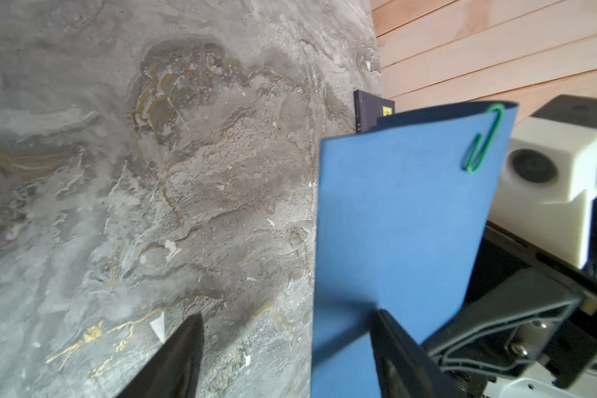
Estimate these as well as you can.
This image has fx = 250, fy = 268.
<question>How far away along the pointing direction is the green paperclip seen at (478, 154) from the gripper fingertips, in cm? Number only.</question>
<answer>1.8</answer>
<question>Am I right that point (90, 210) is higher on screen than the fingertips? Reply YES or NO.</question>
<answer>YES.</answer>
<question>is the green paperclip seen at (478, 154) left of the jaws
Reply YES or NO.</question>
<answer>NO.</answer>
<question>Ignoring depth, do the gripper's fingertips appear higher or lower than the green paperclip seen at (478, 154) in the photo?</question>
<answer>Lower.</answer>
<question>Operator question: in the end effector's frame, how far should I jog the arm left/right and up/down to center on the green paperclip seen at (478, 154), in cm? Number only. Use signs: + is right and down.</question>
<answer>(6.6, -5.7)</answer>
